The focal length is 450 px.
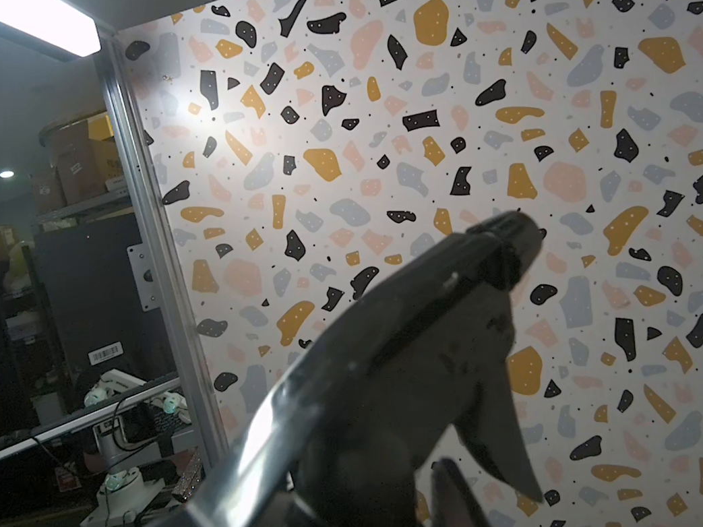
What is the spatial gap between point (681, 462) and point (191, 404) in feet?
2.343

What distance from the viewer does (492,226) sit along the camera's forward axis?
118 mm

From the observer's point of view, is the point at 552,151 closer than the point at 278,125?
Yes

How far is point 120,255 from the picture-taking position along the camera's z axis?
817mm

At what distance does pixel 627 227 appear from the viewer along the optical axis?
2.083ft

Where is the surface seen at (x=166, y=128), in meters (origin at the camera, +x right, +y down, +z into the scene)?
(-0.287, -0.198, 0.697)

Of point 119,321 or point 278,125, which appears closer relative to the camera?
point 278,125

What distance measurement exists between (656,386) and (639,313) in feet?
0.330

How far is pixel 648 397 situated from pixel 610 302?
135 millimetres

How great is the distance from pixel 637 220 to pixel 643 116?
0.136 m

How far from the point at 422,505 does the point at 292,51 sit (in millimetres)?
588

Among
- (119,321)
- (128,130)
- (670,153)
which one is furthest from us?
(119,321)

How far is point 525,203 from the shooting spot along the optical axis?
65.2 centimetres

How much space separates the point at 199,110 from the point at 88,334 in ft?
1.356

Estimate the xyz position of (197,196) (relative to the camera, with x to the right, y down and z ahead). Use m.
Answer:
(-0.239, -0.100, 0.704)

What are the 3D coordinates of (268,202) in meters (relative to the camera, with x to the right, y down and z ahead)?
(-0.127, -0.090, 0.697)

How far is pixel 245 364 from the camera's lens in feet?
2.374

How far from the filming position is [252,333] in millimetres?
718

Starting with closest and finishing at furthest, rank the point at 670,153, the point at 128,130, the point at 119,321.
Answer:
the point at 670,153
the point at 128,130
the point at 119,321

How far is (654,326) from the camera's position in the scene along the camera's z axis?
2.111ft

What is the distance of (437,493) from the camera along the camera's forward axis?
8.6 cm

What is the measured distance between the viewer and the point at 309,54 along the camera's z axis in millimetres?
672

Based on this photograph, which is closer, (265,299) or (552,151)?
(552,151)
